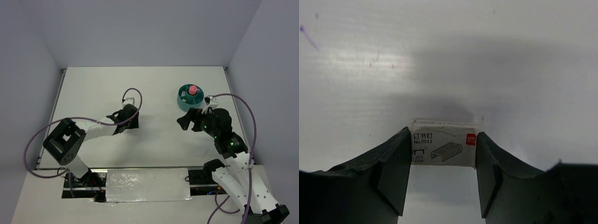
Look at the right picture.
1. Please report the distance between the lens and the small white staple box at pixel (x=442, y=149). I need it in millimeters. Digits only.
136
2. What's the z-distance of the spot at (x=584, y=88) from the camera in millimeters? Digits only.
159
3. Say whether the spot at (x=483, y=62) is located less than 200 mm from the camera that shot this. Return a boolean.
true
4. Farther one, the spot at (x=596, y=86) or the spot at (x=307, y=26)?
spot at (x=596, y=86)
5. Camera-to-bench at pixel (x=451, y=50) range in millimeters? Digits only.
144
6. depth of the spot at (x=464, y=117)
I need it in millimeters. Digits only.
155
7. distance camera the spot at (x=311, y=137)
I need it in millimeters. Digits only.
148
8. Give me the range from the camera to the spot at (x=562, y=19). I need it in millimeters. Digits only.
146
